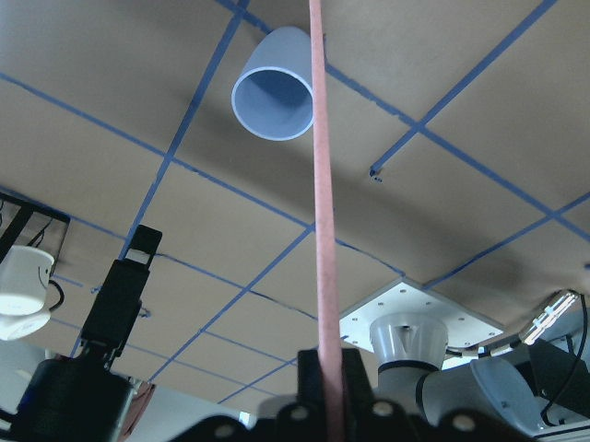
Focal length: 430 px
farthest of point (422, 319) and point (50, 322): point (50, 322)
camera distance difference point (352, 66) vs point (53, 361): 16.9 cm
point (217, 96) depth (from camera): 51.4 cm
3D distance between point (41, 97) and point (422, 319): 70.5 cm
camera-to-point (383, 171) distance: 56.9 cm
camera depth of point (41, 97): 54.7 cm
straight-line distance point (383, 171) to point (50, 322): 94.8 cm
